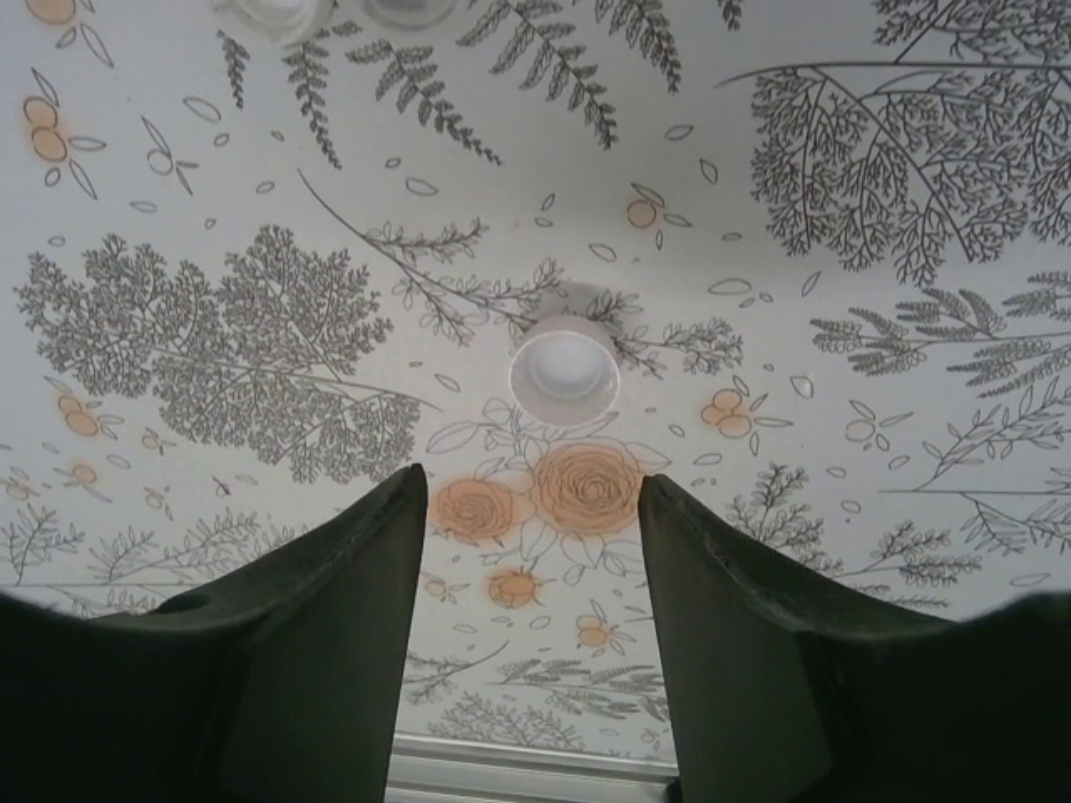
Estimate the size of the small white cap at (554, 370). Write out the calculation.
Physical span ≈ 3.0 cm
Edges: (511, 370), (618, 370)
Span in pixels = 618 - 511 = 107 px
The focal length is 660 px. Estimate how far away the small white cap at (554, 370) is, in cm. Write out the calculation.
Depth = focal length × physical span / span in pixels = 660 × 3.0 / 107 = 18.5 cm
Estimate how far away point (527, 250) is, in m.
0.180
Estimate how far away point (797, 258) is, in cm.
17.3
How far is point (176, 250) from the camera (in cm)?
19.1
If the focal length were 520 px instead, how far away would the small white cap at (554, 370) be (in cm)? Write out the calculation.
Depth = focal length × physical span / span in pixels = 520 × 3.0 / 107 = 14.6 cm
